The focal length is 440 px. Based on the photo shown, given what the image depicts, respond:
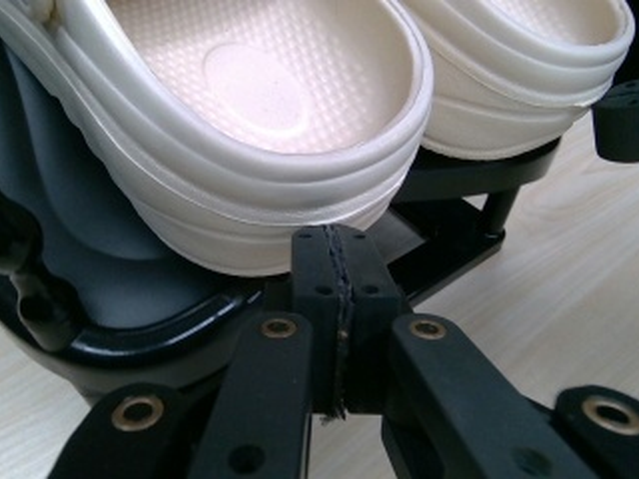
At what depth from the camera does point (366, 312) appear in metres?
0.078

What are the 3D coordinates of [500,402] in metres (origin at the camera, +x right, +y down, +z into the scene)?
(0.023, 0.021, 0.057)

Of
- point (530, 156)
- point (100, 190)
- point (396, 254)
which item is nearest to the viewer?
point (100, 190)

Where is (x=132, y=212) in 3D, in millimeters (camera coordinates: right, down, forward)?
(-66, -10, 150)

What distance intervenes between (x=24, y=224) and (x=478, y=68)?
0.144 meters

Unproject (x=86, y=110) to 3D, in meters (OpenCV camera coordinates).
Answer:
(-0.064, -0.036, 0.115)

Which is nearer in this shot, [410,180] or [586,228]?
[410,180]

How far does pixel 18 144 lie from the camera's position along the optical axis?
15.4 centimetres

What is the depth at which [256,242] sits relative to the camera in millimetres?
112

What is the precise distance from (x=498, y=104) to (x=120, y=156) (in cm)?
12.6

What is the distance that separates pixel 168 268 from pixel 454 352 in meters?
0.104

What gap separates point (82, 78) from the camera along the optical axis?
0.110 metres

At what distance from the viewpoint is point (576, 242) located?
0.318 metres

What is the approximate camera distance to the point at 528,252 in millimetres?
310

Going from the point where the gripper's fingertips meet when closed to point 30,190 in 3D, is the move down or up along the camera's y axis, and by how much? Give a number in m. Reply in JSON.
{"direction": "up", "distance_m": 0.025}

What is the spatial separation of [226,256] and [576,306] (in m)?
0.245

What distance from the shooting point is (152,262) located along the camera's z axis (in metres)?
0.143

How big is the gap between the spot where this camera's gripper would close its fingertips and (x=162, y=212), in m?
0.051

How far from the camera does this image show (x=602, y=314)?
275 mm

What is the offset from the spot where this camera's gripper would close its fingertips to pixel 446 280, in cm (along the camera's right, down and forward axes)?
(7.8, 1.8, 16.7)

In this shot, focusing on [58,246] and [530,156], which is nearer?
[58,246]

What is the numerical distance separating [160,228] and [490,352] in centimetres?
20.1

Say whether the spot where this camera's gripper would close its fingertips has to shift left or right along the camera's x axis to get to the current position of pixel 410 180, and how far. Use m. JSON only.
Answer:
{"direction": "right", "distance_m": 0.035}

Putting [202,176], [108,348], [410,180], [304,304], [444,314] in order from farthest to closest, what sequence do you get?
[444,314] > [410,180] > [108,348] > [202,176] > [304,304]

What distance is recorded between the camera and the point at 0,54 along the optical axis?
0.164 m

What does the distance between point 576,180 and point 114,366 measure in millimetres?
375
